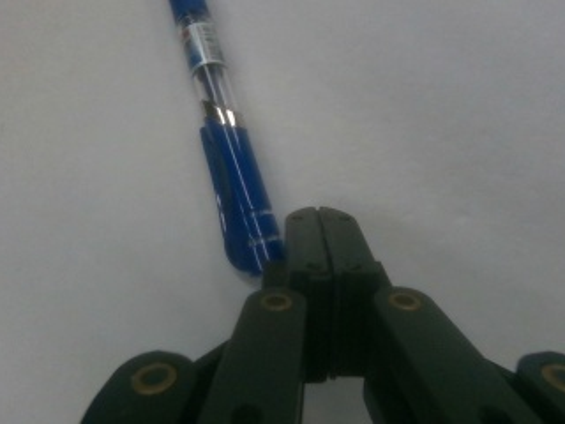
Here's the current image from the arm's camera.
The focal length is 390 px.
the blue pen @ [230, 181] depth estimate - 11.6 cm
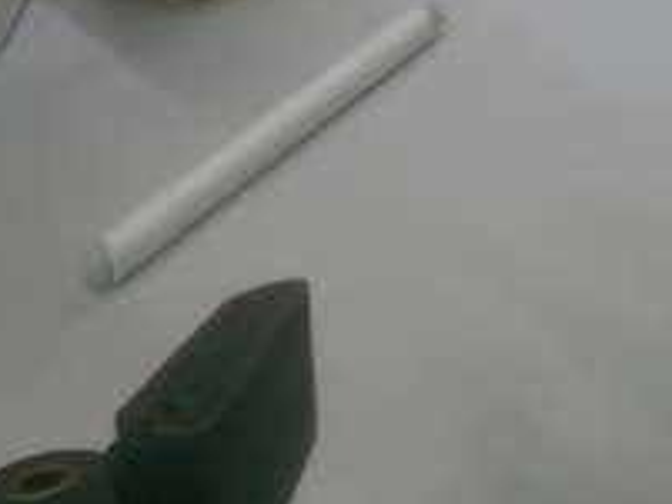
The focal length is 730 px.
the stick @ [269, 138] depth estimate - 23.2 cm
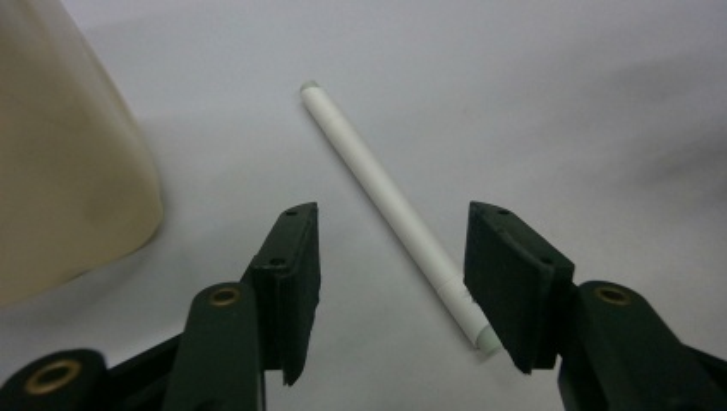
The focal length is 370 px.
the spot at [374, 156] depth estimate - 17.2 cm
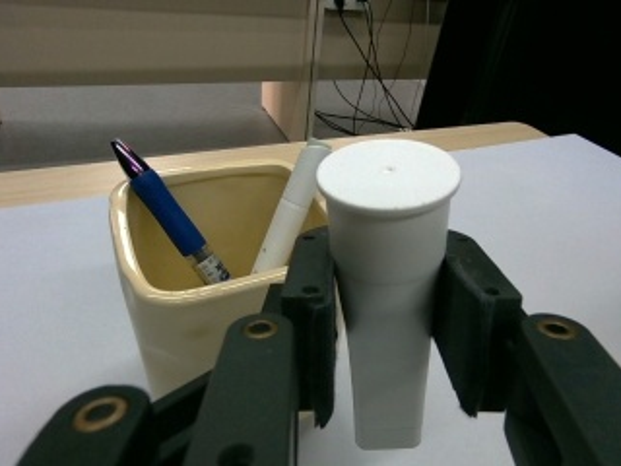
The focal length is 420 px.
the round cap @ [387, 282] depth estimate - 8.5 cm
